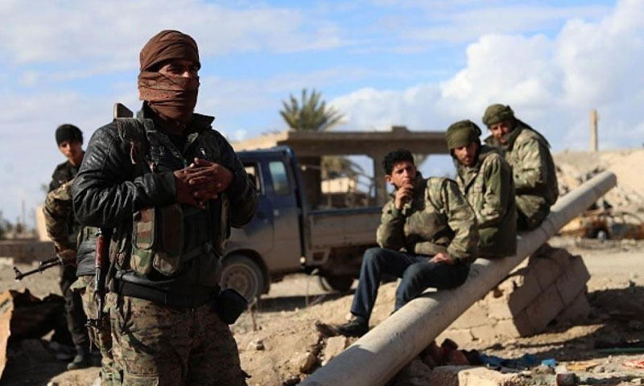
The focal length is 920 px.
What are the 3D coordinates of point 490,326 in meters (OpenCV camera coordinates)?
(1.44, 1.14, 7.91)

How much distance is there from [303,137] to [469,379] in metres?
12.6

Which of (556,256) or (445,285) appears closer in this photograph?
(445,285)

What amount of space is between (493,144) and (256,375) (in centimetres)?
380

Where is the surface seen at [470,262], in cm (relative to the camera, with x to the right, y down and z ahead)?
(106, 50, 662)

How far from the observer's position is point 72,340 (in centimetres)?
814

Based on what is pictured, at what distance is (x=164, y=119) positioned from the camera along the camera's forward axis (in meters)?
3.60

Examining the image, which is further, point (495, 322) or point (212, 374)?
point (495, 322)

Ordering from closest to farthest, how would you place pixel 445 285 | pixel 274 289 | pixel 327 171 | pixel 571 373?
pixel 571 373 → pixel 445 285 → pixel 274 289 → pixel 327 171

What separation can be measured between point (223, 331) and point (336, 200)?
13.4 meters

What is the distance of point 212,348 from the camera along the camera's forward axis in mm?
3578

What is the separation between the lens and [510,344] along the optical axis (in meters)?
7.65

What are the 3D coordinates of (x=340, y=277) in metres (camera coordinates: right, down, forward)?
(0.26, 1.13, 12.48)

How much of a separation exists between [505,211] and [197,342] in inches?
166

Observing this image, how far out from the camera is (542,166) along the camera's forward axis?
8.20m

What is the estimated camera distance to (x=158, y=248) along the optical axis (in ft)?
11.1

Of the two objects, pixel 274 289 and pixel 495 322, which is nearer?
pixel 495 322

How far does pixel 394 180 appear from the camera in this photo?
21.8 ft

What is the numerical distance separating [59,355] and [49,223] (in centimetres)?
250

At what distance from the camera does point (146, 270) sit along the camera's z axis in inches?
134

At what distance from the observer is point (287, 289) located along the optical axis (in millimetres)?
14664

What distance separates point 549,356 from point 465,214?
139 centimetres

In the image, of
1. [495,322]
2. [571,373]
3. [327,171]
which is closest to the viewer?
[571,373]
